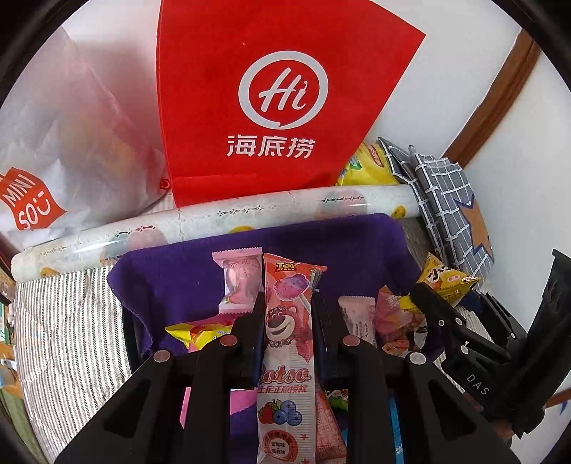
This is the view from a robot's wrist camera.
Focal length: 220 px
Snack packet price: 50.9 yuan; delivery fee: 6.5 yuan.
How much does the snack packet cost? 50.9 yuan
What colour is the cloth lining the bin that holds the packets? Dark purple
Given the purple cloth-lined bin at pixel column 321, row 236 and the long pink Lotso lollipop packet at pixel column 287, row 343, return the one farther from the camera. The purple cloth-lined bin
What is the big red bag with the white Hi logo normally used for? Carrying shopping or takeaway items
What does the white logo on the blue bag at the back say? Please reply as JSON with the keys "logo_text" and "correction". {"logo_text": "Hi", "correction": "The bag with the white logo is red, not blue."}
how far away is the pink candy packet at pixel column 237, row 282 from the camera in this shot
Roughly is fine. 8 inches
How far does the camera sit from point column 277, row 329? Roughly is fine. 4 inches
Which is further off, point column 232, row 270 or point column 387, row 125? Point column 387, row 125
